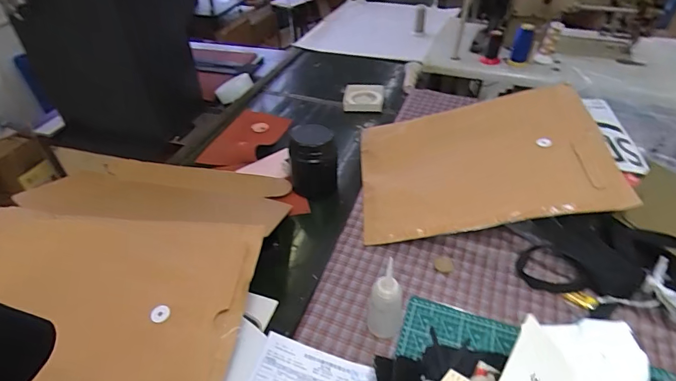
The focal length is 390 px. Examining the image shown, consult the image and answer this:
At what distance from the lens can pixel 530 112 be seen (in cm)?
86.3

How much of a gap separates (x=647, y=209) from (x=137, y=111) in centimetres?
134.5

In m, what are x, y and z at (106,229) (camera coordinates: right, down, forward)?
(-0.401, 0.067, 0.682)

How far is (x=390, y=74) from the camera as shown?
1.583 meters

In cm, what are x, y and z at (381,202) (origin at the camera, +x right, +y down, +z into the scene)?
(9.3, 2.6, 84.7)

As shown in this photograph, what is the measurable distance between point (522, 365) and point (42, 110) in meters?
2.462

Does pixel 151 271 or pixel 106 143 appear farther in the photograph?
pixel 106 143

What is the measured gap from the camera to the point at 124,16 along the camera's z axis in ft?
3.588

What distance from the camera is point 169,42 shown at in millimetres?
1218

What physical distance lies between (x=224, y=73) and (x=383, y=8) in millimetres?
1019

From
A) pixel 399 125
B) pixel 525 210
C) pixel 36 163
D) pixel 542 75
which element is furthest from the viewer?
pixel 36 163

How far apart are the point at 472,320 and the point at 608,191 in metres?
0.349

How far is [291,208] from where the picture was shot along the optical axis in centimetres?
89.7

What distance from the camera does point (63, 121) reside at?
4.272 feet

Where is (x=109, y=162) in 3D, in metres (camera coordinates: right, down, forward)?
(-0.749, -0.092, 1.291)

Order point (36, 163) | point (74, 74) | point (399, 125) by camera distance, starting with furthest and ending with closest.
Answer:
point (36, 163) → point (74, 74) → point (399, 125)

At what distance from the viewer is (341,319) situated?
0.673m

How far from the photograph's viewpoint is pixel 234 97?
4.620ft

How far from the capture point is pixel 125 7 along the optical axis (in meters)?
1.074

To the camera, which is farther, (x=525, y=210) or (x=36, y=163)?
(x=36, y=163)

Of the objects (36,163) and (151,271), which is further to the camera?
(36,163)

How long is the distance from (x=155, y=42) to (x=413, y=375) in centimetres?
115.2

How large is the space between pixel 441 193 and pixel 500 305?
0.799 feet
